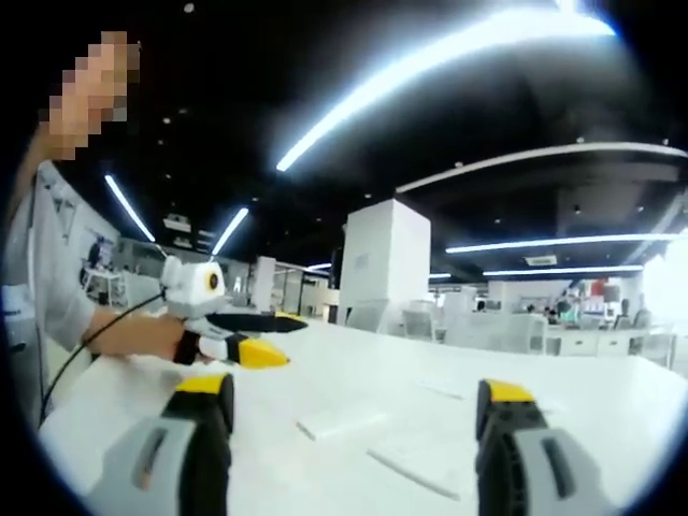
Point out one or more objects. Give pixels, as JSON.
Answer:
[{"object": "thin strip", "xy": [412, 474]}, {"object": "table", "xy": [602, 398]}, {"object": "sleeve", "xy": [48, 269]}]

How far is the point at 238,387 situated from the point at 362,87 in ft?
7.001

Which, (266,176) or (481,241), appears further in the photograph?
(481,241)

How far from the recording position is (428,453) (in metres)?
0.150

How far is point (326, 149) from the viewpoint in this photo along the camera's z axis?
2.532 meters

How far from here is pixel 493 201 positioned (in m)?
2.921

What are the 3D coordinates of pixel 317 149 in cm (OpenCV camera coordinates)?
(-43.2, -153.5, 253.3)

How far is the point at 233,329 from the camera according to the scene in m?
0.281

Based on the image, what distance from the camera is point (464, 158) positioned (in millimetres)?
2308

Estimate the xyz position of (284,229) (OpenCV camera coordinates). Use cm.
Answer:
(-147.3, -91.3, 471.1)

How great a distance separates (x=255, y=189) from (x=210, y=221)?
1.940 m

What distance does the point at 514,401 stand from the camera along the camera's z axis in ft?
0.212

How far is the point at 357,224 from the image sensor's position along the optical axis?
11.690 feet

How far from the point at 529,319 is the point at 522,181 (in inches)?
103.07

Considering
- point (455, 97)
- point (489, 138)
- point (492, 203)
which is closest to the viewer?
point (455, 97)

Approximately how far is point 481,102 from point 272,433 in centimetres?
260.9

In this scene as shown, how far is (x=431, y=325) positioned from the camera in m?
2.134

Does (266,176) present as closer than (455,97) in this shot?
No
